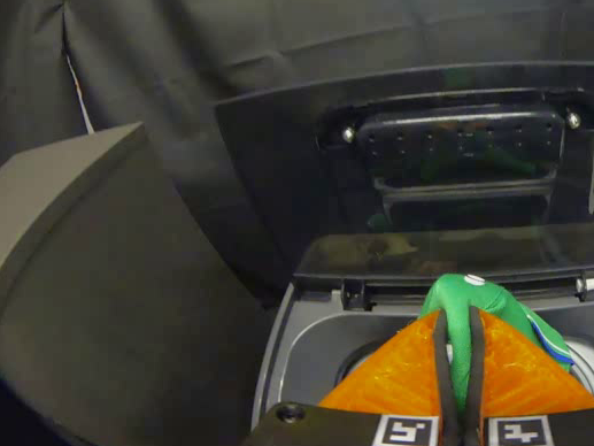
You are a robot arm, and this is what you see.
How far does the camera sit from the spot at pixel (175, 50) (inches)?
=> Depth: 32.6in.
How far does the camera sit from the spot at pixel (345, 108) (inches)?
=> Depth: 9.5in.
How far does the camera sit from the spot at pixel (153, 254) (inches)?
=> Depth: 12.8in.
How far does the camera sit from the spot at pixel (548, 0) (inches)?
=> Depth: 19.5in.
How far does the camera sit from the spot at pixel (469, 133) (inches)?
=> Depth: 8.2in.
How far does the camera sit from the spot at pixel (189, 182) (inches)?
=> Depth: 41.2in.
